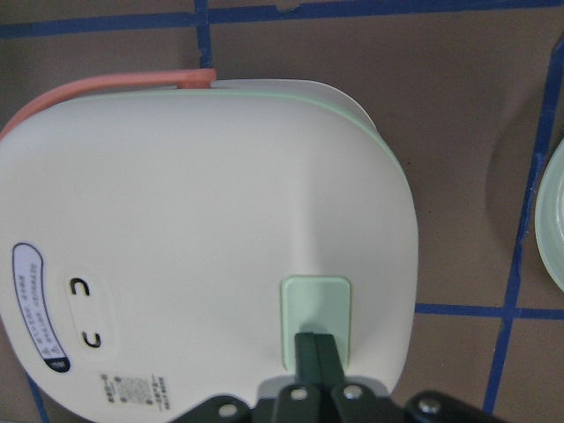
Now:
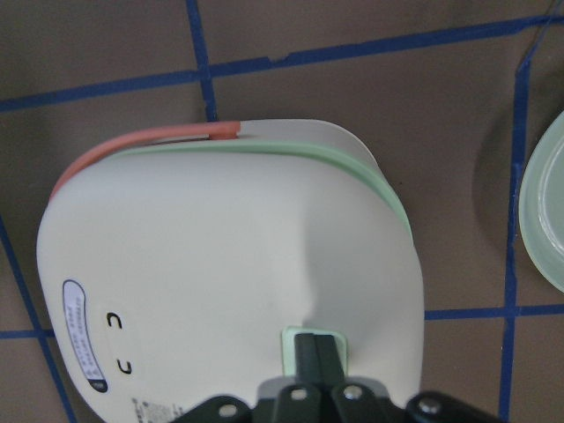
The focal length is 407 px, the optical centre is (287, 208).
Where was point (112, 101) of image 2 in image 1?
[94, 41]
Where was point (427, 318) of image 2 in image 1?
[422, 312]
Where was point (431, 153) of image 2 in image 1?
[446, 134]
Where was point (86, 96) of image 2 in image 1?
[66, 32]
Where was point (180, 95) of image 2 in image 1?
[172, 41]
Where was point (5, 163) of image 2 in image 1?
out of view
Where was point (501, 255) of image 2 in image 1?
[508, 252]
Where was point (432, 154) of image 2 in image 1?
[447, 135]
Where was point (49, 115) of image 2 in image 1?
[23, 51]
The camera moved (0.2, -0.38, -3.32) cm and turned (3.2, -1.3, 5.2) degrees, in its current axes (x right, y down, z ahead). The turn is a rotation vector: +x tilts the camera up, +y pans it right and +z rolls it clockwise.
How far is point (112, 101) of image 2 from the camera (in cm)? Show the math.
Same point in image 1: (94, 41)
Lens distortion: small
With the camera's turn undone = (94, 41) rotated by (-3.2, 1.3, -5.2) degrees = (96, 86)
Shift in x = 96 − 112 = -16 px
Pixels from centre = 96 − 287 = -191 px
Depth = (focal length × move right − pixels from centre × move ahead) / shift = (407 × 0.2 − (-191) × (-3.32)) / (-16) = (81.4 − 634.12) / (-16) = -552.72 / (-16) = 34.5 cm
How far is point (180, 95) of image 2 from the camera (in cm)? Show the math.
Same point in image 1: (172, 41)
Lens distortion: small
With the camera's turn undone = (172, 41) rotated by (-3.2, 1.3, -5.2) degrees = (171, 78)
Shift in y = 78 − 95 = -17 px
Pixels from centre = 78 − 208 = -130 px
Depth = (focal length × move down − pixels from centre × move ahead) / shift = (407 × (-0.38) − (-130) × (-3.32)) / (-17) = (-154.66 − 431.6) / (-17) = -586.26 / (-17) = 34.5 cm
